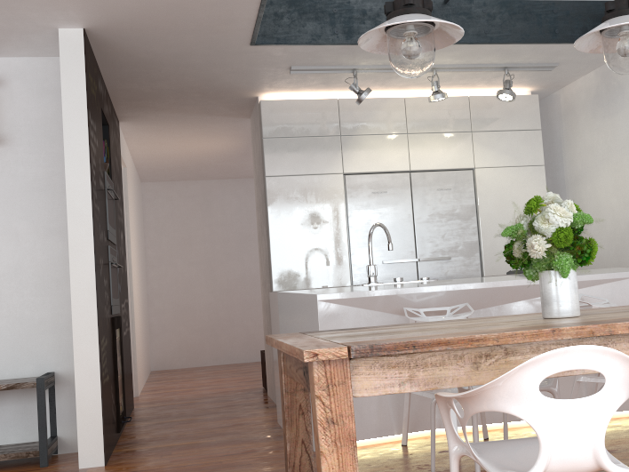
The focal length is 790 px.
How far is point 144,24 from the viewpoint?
4636mm

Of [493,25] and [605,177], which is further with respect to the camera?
[605,177]

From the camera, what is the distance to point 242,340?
10.7 metres

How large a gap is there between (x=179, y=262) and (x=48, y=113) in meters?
5.67

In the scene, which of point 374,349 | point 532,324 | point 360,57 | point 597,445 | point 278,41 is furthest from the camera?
point 360,57

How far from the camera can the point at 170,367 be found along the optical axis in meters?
10.5

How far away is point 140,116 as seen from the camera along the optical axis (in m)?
6.92

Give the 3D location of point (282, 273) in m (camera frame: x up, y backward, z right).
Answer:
(-0.29, -6.24, -0.25)

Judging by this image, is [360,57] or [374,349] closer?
[374,349]

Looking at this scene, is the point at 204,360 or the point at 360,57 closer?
the point at 360,57

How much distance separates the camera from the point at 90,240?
455 cm

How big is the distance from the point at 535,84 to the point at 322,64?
2.05 metres

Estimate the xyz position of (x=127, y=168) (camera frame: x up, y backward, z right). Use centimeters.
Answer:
(68, -797, -187)

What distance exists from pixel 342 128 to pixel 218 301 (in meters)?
4.88

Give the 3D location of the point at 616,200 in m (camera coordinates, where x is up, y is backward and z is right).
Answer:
(0.28, -6.05, 2.35)

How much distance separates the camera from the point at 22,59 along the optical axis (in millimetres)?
5105

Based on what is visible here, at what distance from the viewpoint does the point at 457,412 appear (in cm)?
218

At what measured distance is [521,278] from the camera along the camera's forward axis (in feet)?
15.1

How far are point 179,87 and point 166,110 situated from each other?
0.74 m

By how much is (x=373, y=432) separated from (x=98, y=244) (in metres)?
1.95

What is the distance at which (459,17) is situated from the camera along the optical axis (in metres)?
5.34

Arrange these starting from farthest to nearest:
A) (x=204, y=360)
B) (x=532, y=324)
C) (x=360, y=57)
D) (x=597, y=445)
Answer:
(x=204, y=360) > (x=360, y=57) > (x=532, y=324) > (x=597, y=445)

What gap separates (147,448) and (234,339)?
5786mm
